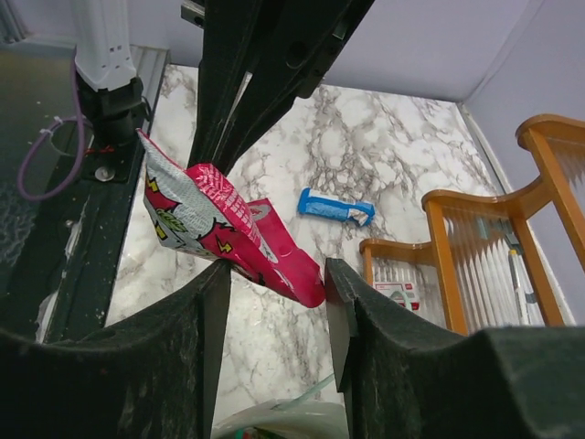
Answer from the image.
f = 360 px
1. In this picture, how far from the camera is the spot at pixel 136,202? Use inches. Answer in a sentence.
Along the camera's viewing axis, the spot at pixel 136,202 is 22.4 in out.
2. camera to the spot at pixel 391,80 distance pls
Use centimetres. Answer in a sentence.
Along the camera's viewing axis, the spot at pixel 391,80 is 88.8 cm out.
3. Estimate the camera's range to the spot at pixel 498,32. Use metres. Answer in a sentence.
The spot at pixel 498,32 appears at a camera distance of 0.794 m.
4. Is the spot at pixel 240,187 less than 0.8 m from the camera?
yes
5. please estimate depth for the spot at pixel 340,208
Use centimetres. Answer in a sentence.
From the viewpoint of this photo, the spot at pixel 340,208 is 61.3 cm away.
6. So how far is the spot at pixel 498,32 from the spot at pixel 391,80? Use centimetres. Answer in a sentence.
The spot at pixel 498,32 and the spot at pixel 391,80 sit about 24.6 cm from each other.
